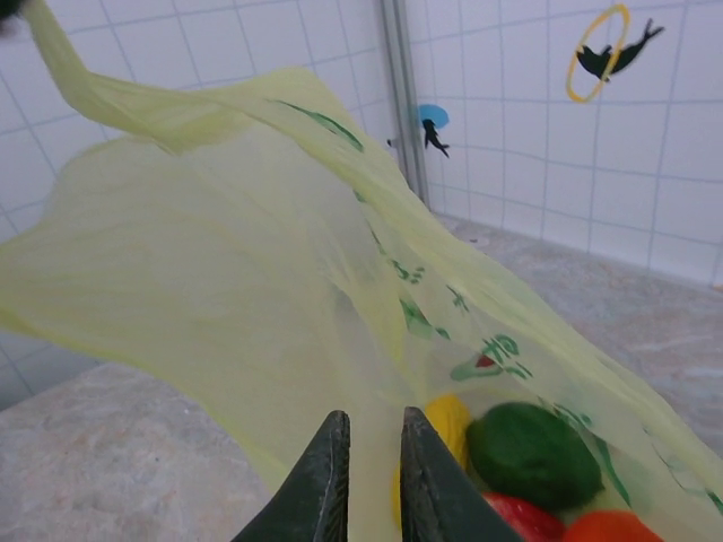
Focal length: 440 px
Query: Required end-effector translation to the dark green fruit at pixel <531, 457>? Report lengths in cm. A rough figure will do. Say it as you would aloud.
Result: Ten centimetres right, sixteen centimetres down, thirteen centimetres forward.
Query: Would you say the yellow fruit at pixel <447, 414> is left or right of the gripper?
Result: Right.
Query: How far does the arm still need to advance before the fingertips are even with the yellow fruit at pixel <447, 414>? Report lengths in cm. A rough figure will do. Say it as you would aloud.
Result: Eighteen centimetres.
